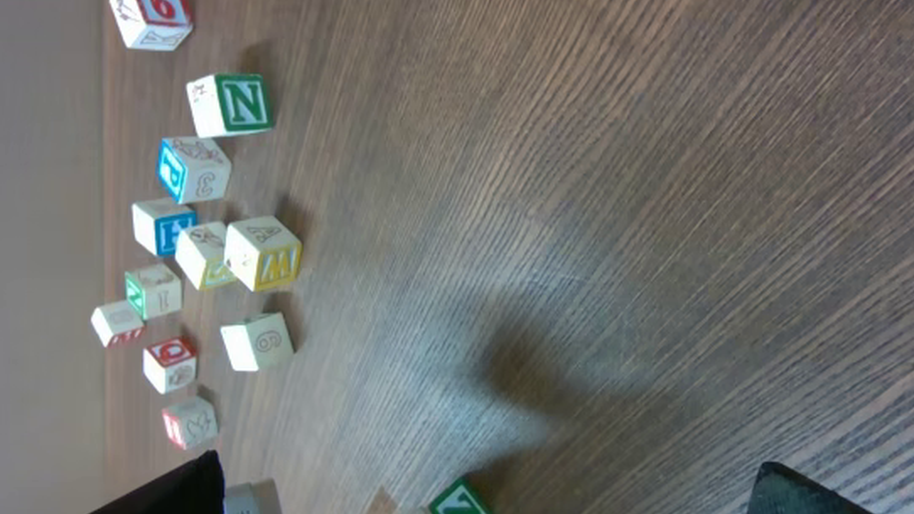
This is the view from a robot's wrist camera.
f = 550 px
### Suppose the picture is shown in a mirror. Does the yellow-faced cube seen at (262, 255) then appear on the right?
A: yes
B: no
A: yes

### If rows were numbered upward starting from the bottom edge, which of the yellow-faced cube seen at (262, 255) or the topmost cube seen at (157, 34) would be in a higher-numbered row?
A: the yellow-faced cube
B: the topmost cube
B: the topmost cube

